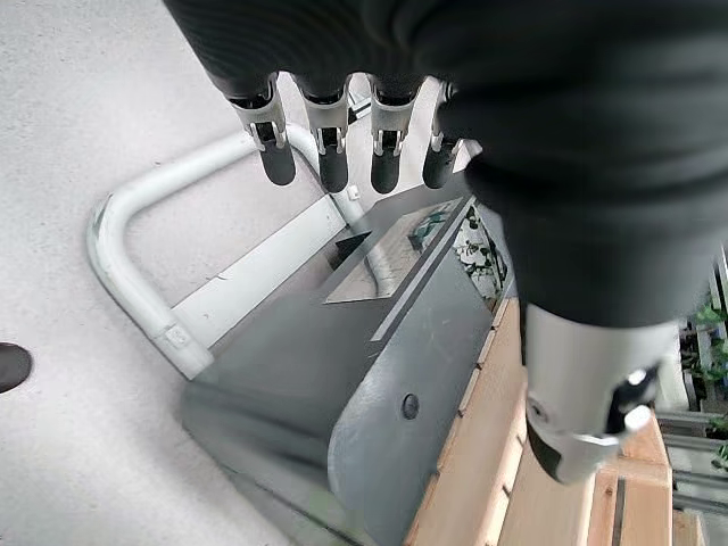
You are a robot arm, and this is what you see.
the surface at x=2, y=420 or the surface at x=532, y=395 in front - The surface at x=532, y=395.
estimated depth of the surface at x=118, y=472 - 21.8 in.
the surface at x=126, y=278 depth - 22.6 in.
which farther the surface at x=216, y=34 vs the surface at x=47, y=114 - The surface at x=47, y=114.
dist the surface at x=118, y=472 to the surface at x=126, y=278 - 11.9 in.
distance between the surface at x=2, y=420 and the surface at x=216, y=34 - 25.5 in.
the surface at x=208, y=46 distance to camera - 3.0 in.
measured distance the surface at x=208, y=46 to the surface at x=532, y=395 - 4.0 in.
